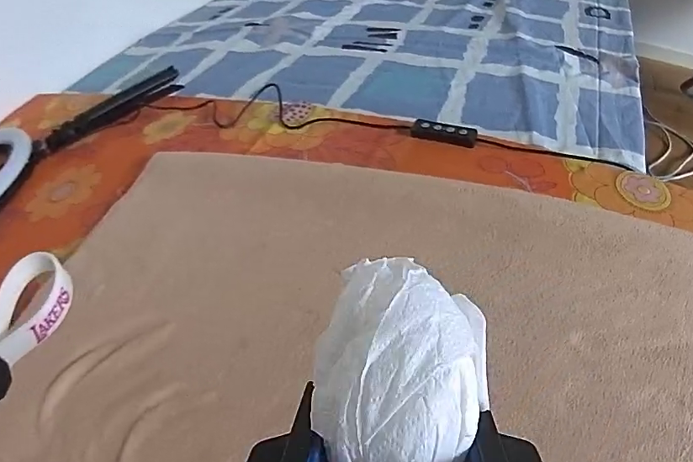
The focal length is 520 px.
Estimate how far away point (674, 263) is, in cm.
36.9
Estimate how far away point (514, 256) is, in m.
0.382
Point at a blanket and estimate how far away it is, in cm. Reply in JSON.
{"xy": [616, 344], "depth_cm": 32.5}
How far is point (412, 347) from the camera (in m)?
0.102
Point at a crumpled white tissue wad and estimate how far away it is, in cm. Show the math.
Location: (401, 386)
Edges: (312, 408), (477, 426)
Apparent size = √((477 - 312)² + (426 - 408)²) = 166 px
True size ≈ 3.3 cm
Depth = focal length × true size / apparent size = 520 × 3.3 / 166 = 10.3 cm
